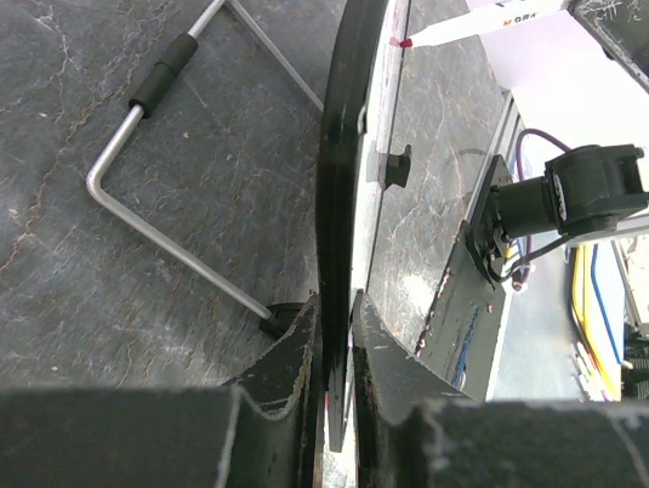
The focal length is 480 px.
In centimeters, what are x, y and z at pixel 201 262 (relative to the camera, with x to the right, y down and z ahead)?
(-5.6, 0.9, 22.1)

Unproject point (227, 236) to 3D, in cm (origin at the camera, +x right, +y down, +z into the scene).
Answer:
(-4.7, -0.4, 23.6)

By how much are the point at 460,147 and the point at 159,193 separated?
0.395 m

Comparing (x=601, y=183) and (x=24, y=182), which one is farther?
(x=601, y=183)

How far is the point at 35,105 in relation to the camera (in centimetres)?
17.8

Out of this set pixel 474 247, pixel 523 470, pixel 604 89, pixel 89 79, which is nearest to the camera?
pixel 523 470

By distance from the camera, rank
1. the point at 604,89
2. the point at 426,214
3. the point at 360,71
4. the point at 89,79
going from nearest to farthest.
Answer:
the point at 360,71 < the point at 89,79 < the point at 426,214 < the point at 604,89

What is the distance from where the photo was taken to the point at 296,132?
0.970 ft

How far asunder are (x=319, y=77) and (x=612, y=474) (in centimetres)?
32.6

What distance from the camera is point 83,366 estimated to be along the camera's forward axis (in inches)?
6.78

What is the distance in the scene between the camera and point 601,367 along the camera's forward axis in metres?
0.805

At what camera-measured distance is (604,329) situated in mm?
870

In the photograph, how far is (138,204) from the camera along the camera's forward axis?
202mm

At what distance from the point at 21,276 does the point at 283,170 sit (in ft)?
0.491

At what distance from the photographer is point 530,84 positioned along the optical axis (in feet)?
2.403

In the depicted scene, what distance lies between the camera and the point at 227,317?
0.226 meters

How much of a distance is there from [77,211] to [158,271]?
0.129ft

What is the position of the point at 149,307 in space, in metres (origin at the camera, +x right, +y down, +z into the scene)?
(-0.071, 0.026, 0.197)

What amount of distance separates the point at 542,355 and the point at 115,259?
1.885ft

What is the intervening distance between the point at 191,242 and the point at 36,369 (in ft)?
0.262

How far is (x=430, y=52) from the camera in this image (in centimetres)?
50.8

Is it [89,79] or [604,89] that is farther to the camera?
[604,89]

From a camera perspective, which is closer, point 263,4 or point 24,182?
point 24,182
